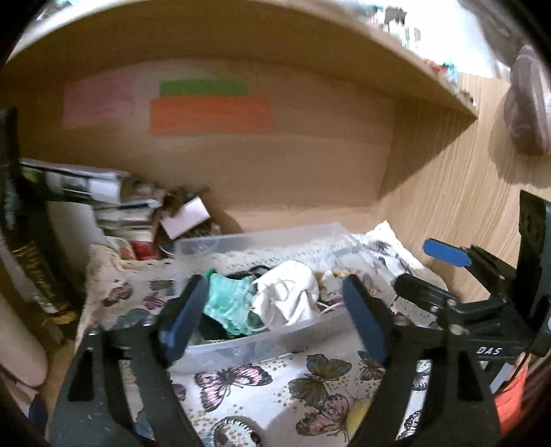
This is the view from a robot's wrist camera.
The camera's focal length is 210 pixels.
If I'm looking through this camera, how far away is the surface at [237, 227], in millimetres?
424 millimetres.
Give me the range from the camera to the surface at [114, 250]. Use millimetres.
225 millimetres.
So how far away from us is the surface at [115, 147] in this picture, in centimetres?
25.9 centimetres.
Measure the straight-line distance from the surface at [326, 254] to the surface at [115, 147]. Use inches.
16.5 inches.
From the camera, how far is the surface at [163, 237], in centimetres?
29.7 centimetres.
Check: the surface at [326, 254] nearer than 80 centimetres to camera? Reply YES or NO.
YES.
